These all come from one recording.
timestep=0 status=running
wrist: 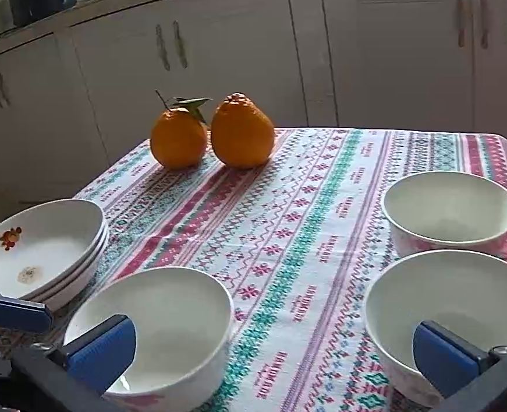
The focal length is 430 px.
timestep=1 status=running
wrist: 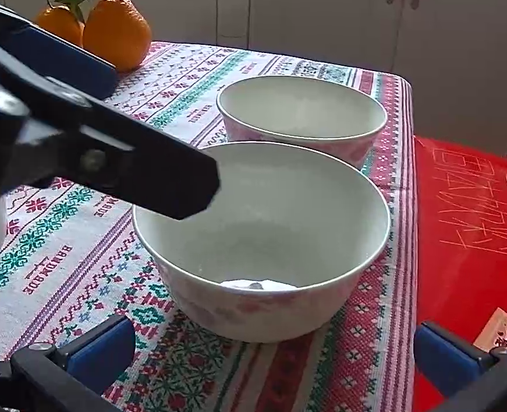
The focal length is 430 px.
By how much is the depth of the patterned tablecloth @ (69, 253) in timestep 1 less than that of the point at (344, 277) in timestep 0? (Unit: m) 0.112
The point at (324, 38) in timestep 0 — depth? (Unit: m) 1.069
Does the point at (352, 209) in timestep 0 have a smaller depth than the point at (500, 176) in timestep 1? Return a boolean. false
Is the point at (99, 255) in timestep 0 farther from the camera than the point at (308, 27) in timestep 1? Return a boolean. false
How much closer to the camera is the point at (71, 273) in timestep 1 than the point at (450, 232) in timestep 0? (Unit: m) 0.131
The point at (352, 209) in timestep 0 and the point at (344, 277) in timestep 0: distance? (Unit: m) 0.106
